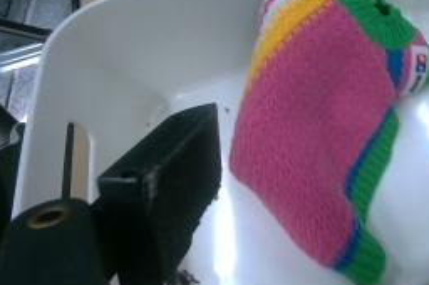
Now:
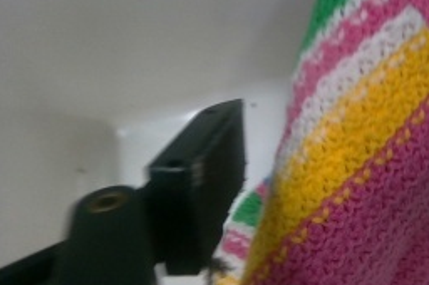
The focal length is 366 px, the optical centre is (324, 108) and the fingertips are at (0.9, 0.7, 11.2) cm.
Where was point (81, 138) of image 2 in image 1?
[146, 100]
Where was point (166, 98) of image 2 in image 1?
[194, 73]
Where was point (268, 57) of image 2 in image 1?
[253, 43]
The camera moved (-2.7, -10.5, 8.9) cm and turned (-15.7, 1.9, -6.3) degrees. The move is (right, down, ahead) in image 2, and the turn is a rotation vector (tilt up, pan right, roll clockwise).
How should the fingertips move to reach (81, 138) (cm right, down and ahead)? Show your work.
Match in image 1: (146, 100)
Lens distortion: small
Corrected for the turn = (146, 100) rotated by (15.7, -1.9, 6.3) degrees = (129, -27)
Shift in y = -27 − 138 = -165 px
Pixels from centre = -27 − 108 = -135 px
Depth = (focal length × move down − pixels from centre × move ahead) / shift = (366 × (-10.5) − (-135) × 8.9) / (-165) = (-3843 − (-1201.5)) / (-165) = -2641.5 / (-165) = 16.0 cm
Right of the camera ≈ -10.8 cm
Down from the camera ≈ 1.3 cm
Offset = (right, down, depth) − fingertips = (-10.8, 1.3, 16.0) − (0.9, 0.7, 11.2) = (-11.7, 0.6, 4.8) cm
Between the fingers? no
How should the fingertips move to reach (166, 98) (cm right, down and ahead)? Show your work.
Match in image 1: (194, 73)
Lens distortion: small
Corrected for the turn = (194, 73) rotated by (15.7, -1.9, 6.3) degrees = (181, -51)
Shift in y = -51 − 98 = -149 px
Pixels from centre = -51 − 108 = -159 px
Depth = (focal length × move down − pixels from centre × move ahead) / shift = (366 × (-10.5) − (-159) × 8.9) / (-149) = (-3843 − (-1415.1)) / (-149) = -2427.9 / (-149) = 16.3 cm
Right of the camera = (x − centre x) × depth / focal length = (166 − 324) × 16.3 / 366 = -7.0 cm
Down from the camera = (y − centre y) × depth / focal length = (98 − 108) × 16.3 / 366 = -0.4 cm
Offset = (right, down, depth) − fingertips = (-7.0, -0.4, 16.3) − (0.9, 0.7, 11.2) = (-7.9, -1.1, 5.1) cm
Between the fingers? no
